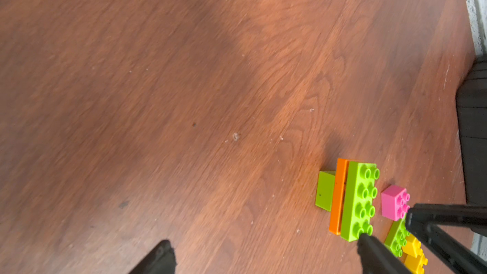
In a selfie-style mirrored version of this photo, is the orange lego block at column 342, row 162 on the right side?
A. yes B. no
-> B
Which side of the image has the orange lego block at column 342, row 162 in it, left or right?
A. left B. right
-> B
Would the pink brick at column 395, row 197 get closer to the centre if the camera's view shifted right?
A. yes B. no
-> A
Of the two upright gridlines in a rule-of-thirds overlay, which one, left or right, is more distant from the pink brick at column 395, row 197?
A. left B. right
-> A
